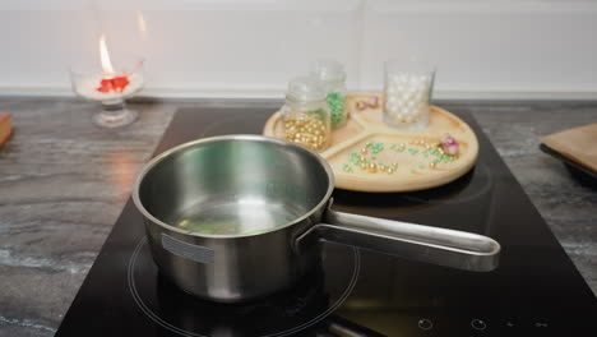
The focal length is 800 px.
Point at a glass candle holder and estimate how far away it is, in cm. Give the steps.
Position in the image: (110, 89)
Opposite edges: (73, 65), (137, 114)
Span in the image = √((137 − 73)² + (114 − 65)²) = 81 px
Actual span ≈ 10.4 cm
Distance = focal length × actual span ÷ span in the image = 800 × 10.4 ÷ 81 = 102.7 cm
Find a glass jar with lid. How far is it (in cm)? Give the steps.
Position in the image: (306, 114)
Opposite edges: (301, 77), (311, 148)
Span in the image = √((311 − 301)² + (148 − 77)²) = 72 px
Actual span ≈ 8.3 cm
Distance = focal length × actual span ÷ span in the image = 800 × 8.3 ÷ 72 = 92.2 cm
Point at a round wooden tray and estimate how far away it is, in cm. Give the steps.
Position in the image: (390, 137)
Opposite edges: (263, 132), (475, 157)
Span in the image = √((475 − 263)² + (157 − 132)²) = 213 px
Actual span ≈ 24.3 cm
Distance = focal length × actual span ÷ span in the image = 800 × 24.3 ÷ 213 = 91.3 cm
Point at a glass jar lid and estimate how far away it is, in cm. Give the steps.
Position in the image: (306, 89)
Opposite edges: (288, 88), (324, 89)
Span in the image = √((324 − 288)² + (89 − 88)²) = 36 px
Actual span ≈ 4.1 cm
Distance = focal length × actual span ÷ span in the image = 800 × 4.1 ÷ 36 = 91.1 cm
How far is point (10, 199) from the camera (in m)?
0.859
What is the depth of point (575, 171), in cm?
89.5
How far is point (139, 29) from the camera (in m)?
1.075
